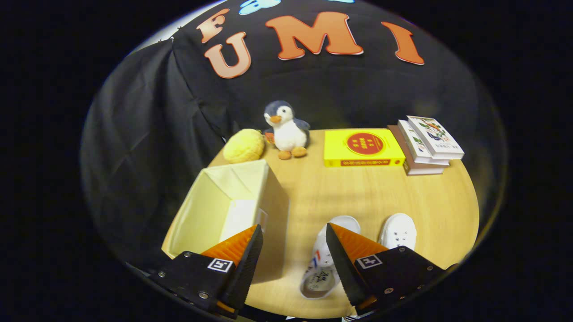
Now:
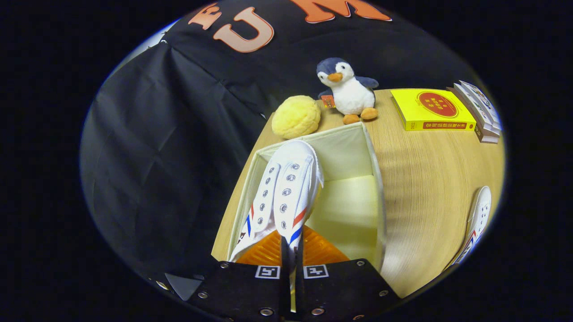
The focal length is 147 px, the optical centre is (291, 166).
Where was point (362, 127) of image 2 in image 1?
[265, 165]
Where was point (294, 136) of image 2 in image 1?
[236, 163]
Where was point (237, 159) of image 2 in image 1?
[194, 173]
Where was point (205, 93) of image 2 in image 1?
[181, 107]
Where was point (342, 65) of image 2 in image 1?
[283, 109]
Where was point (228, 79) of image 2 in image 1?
[202, 99]
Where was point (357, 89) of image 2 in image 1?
[292, 130]
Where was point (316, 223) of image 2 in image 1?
hidden
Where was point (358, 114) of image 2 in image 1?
[290, 151]
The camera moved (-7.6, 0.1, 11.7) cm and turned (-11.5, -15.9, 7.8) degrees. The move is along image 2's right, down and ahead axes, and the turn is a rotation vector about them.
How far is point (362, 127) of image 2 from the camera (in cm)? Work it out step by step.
In image 1: (265, 165)
Lens distortion: too large to triangulate
Depth by eye ≈ 18.6 cm
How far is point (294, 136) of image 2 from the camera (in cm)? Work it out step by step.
In image 1: (236, 163)
Lens distortion: too large to triangulate
Depth by eye ≈ 46.4 cm
